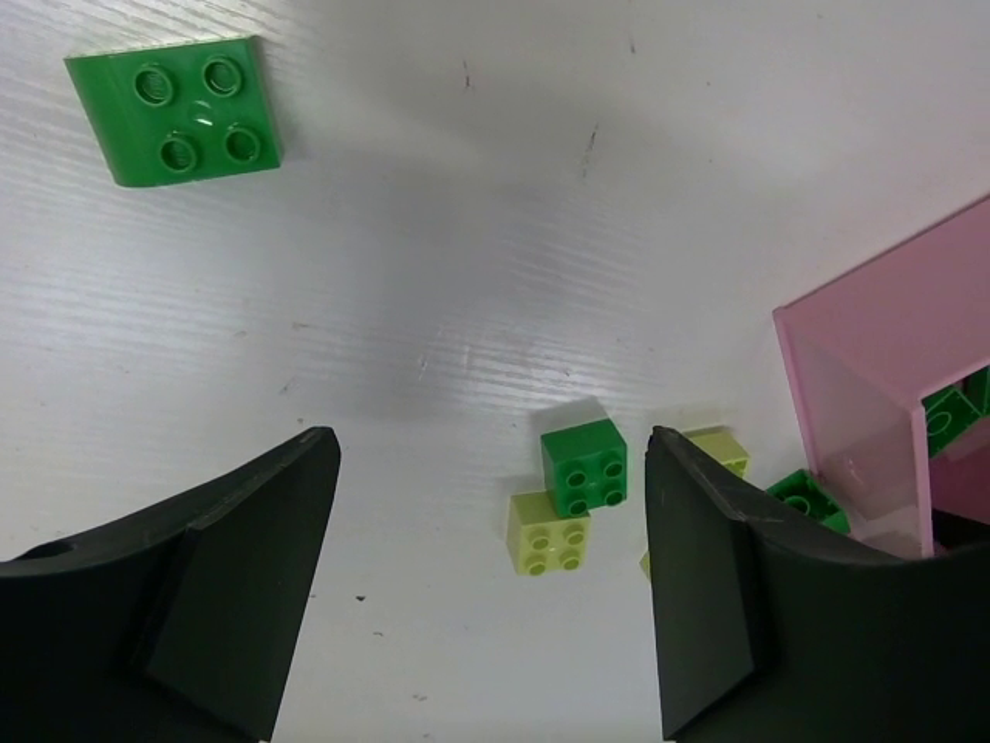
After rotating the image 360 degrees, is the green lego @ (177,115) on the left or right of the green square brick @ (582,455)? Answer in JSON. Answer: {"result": "left"}
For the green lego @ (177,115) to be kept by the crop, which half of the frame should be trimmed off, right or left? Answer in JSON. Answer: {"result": "right"}
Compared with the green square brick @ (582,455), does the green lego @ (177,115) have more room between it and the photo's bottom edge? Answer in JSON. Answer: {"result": "yes"}
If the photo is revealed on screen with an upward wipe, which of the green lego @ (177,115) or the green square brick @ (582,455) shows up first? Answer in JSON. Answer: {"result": "the green square brick"}
